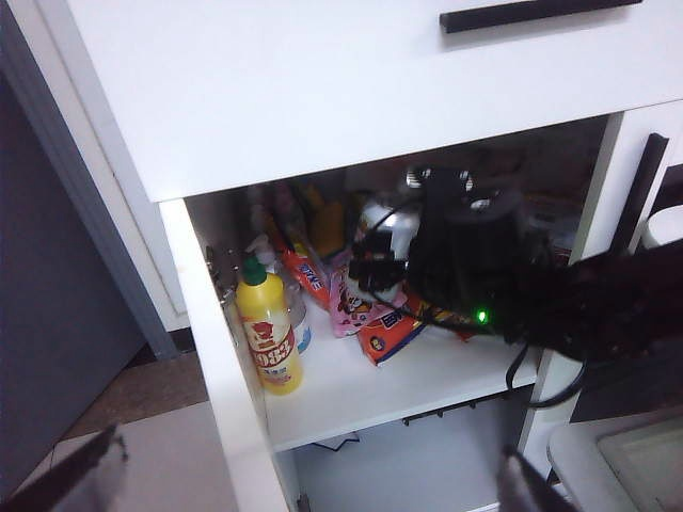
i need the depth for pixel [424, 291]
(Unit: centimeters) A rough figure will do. 44 cm.
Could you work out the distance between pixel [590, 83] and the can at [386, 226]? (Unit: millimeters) 206 mm.
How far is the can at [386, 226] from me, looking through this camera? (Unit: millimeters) 467 mm.
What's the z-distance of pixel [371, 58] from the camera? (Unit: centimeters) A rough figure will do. 34 cm.
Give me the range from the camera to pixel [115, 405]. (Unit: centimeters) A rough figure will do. 132 cm.
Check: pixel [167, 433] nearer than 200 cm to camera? Yes.
